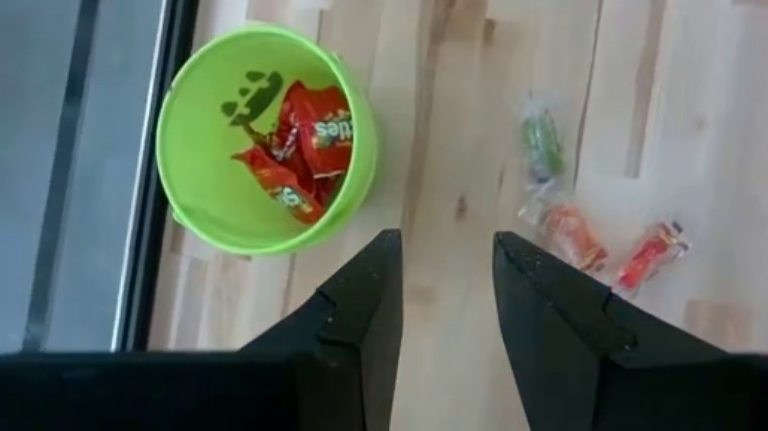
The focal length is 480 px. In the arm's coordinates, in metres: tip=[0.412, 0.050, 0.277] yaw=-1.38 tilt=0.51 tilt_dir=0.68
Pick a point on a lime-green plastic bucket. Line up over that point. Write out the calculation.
Lime-green plastic bucket: at (237, 75)
Spot straight below the gripper: (509, 223)
Error right in the image ≈ -0.191 m
Error up in the image ≈ 0.111 m
Image right, in the arm's axes = (cos(yaw), sin(yaw)) = (cos(-1.38), sin(-1.38)) = (0.190, -0.982)
Image up, in the arm's axes = (-sin(yaw), cos(yaw)) = (0.982, 0.190)
Move = error right × image right + error up × image up = -0.191 × (0.190, -0.982) + 0.111 × (0.982, 0.190) = (0.073, 0.209) m
Goal = tip + move = (0.412, 0.050) + (0.073, 0.209) = (0.485, 0.259) m
Distance to move = √(0.073² + 0.209²) = 0.221 m
Lined up already (within 0.02 m)? 0.221 ≥ 0.02, so no
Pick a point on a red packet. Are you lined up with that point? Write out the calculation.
Red packet: at (276, 178)
Spot straight below the gripper: (509, 223)
Error right in the image ≈ -0.157 m
Error up in the image ≈ 0.033 m
Image right, in the arm's axes = (cos(yaw), sin(yaw)) = (cos(-1.38), sin(-1.38)) = (0.190, -0.982)
Image up, in the arm's axes = (-sin(yaw), cos(yaw)) = (0.982, 0.190)
Move = error right × image right + error up × image up = -0.157 × (0.190, -0.982) + 0.033 × (0.982, 0.190) = (0.003, 0.160) m
Goal = tip + move = (0.412, 0.050) + (0.003, 0.160) = (0.415, 0.210) m
Distance to move = √(0.003² + 0.160²) = 0.160 m
Lined up (within 0.02 m)? 0.160 ≥ 0.02, so no
